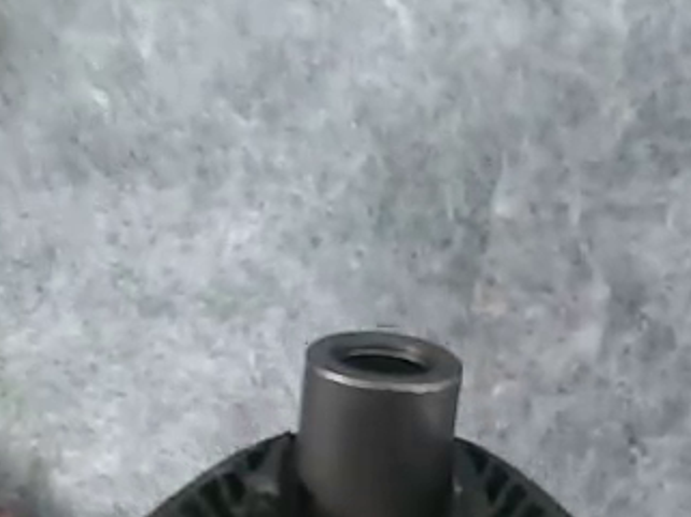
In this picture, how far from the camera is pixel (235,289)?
Approximately 15 centimeters
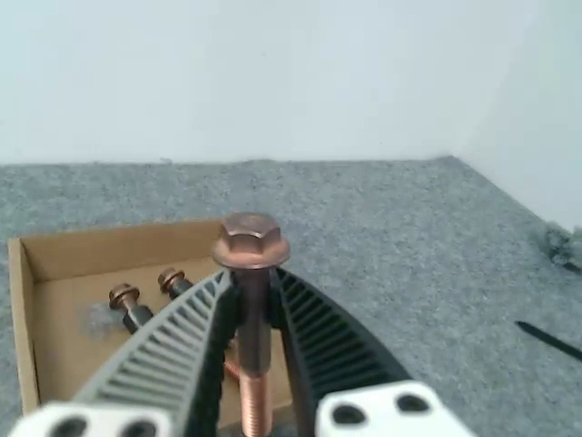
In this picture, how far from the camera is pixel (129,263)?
Approximately 38 centimeters
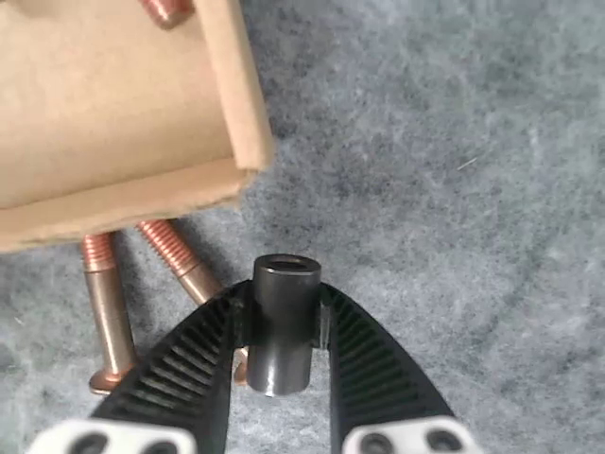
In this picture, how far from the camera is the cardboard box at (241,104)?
Approximately 8 centimeters
